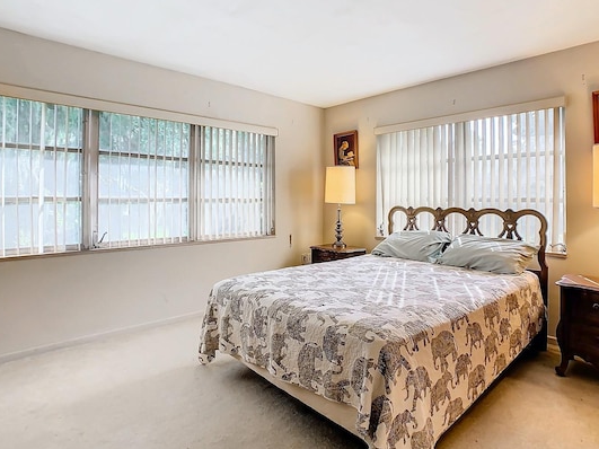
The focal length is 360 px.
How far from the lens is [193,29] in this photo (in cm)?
269

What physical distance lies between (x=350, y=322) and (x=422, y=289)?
0.81 m

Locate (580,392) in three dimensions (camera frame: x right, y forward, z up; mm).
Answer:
(1814, 2332, -1076)

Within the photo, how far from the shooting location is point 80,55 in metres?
3.06

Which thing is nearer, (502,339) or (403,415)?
(403,415)

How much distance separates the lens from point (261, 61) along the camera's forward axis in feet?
10.8

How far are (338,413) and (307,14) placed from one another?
2438mm

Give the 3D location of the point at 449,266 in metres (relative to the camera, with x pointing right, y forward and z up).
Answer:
(1.31, 3.12, -0.36)

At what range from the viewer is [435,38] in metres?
2.76

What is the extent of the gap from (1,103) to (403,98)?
3725mm

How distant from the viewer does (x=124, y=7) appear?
238 centimetres

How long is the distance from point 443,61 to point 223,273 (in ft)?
10.2

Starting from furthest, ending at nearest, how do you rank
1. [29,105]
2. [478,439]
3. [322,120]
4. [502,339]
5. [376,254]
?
1. [322,120]
2. [376,254]
3. [29,105]
4. [502,339]
5. [478,439]

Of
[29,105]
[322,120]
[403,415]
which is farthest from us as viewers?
[322,120]

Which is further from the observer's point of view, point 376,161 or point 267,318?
point 376,161

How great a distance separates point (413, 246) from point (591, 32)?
218 cm

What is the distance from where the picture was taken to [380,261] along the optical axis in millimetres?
3445

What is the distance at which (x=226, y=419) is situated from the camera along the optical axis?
6.93 ft

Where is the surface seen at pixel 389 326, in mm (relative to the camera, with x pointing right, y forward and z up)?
(415, 1666, -464)

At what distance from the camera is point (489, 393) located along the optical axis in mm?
2358

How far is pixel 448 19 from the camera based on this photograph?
8.06 feet

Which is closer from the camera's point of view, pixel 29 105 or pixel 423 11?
pixel 423 11

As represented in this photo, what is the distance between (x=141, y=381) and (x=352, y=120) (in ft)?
12.1
